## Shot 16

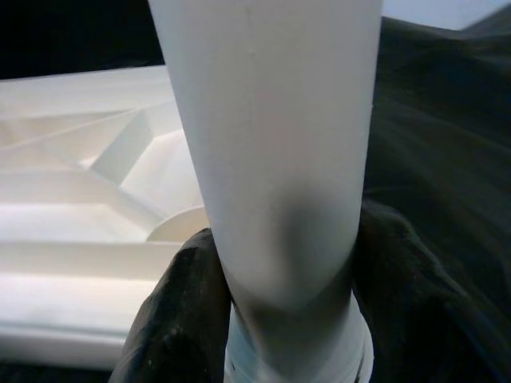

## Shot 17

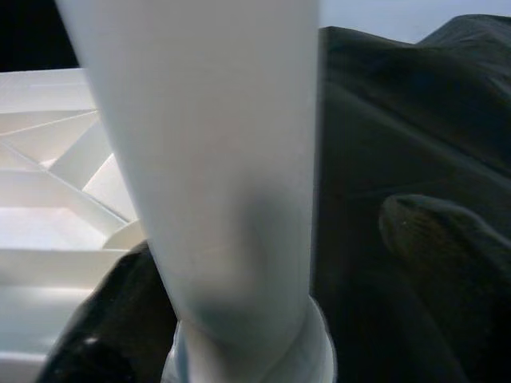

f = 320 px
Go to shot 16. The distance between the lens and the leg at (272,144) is 2.2 inches.
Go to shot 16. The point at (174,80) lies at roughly 2.2 inches from the camera.
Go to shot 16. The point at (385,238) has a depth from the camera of 2.8 inches.
